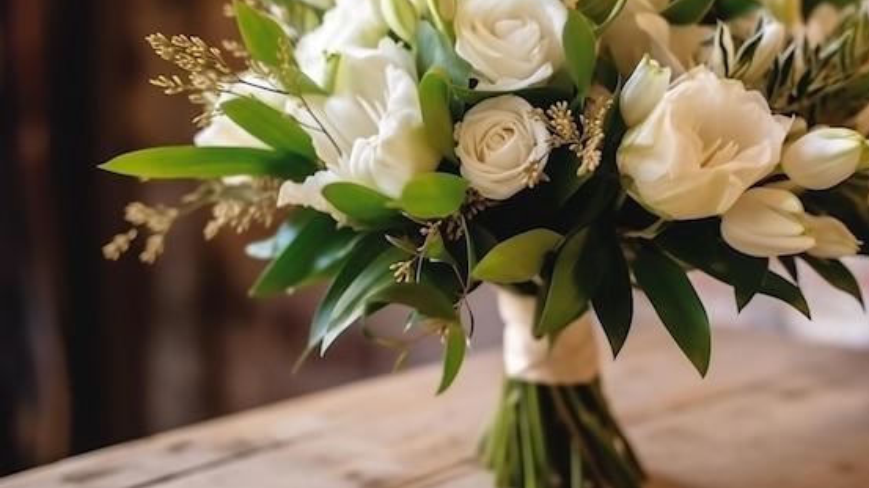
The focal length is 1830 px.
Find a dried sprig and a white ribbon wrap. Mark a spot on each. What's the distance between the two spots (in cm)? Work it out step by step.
Dried sprig: at (211, 193), depth ≈ 85.8 cm
White ribbon wrap: at (544, 350), depth ≈ 87.0 cm
Offset across the image ≈ 17.3 cm
Depth offset = 87.0 - 85.8 = 1.2 cm
Total distance = √(offset across the image² + depth offset²) = √(17.3² + 1.2²) = 17.3 cm
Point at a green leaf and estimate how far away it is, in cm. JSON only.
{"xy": [209, 163], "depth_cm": 78.6}
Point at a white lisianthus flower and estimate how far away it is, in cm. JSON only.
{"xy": [701, 146], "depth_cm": 72.8}
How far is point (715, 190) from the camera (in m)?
0.72
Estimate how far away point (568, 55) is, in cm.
75.1
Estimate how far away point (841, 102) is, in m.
0.82
